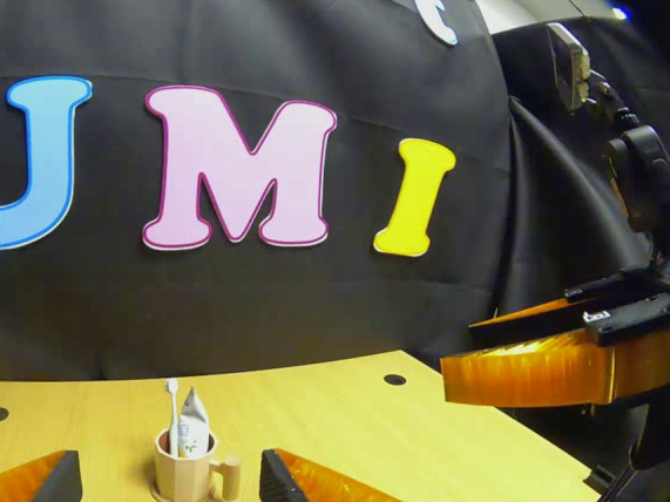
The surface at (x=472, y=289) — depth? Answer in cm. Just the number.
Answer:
111.1
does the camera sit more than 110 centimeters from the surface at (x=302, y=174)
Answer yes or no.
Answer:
No.
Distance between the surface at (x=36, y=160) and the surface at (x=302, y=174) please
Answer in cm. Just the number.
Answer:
46.7
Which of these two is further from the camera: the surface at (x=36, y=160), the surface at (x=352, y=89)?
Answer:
surface at (x=352, y=89)
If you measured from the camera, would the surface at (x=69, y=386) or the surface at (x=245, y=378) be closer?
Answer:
surface at (x=69, y=386)
